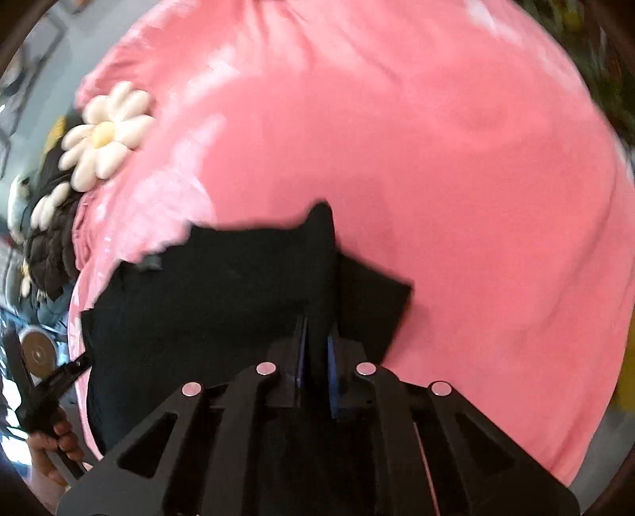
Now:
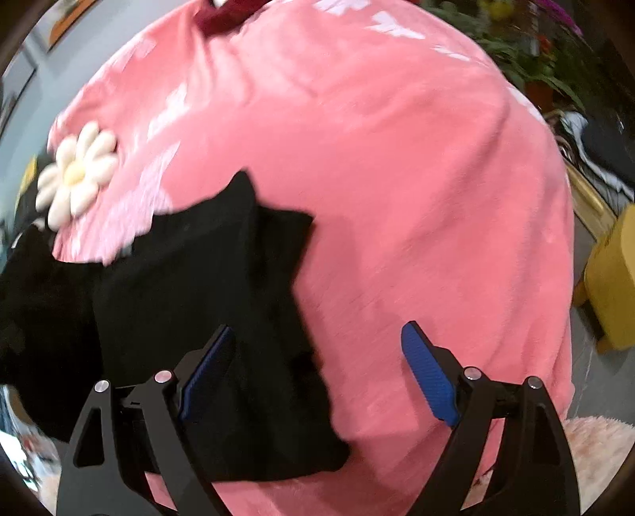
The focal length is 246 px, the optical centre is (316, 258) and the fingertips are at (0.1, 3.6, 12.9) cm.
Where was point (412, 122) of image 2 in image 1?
[529, 158]
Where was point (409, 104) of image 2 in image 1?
[526, 135]
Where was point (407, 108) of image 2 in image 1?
[524, 140]
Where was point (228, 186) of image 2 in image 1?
[303, 223]
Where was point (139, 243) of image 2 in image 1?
[172, 258]
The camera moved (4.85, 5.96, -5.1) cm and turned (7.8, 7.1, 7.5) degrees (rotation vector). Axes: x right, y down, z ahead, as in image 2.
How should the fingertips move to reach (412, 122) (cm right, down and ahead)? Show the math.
Same point in image 1: (529, 158)
Lens distortion: too large to triangulate
Depth ≈ 20.9 cm
Right of the camera ≈ 9.9 cm
Down from the camera ≈ -13.9 cm
Offset = (right, down, depth) - fingertips = (9.9, -13.9, 20.9) - (0.1, 3.6, 12.9) = (9.8, -17.5, 8.0) cm
Between the fingers? no
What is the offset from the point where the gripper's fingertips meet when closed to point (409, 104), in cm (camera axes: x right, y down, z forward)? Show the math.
Same point in image 1: (526, 135)
Lens distortion: too large to triangulate
Depth ≈ 21.7 cm
Right of the camera ≈ 10.3 cm
Down from the camera ≈ -16.9 cm
Offset = (right, down, depth) - fingertips = (10.3, -16.9, 21.7) - (0.1, 3.6, 12.9) = (10.2, -20.5, 8.8) cm
Between the fingers? no
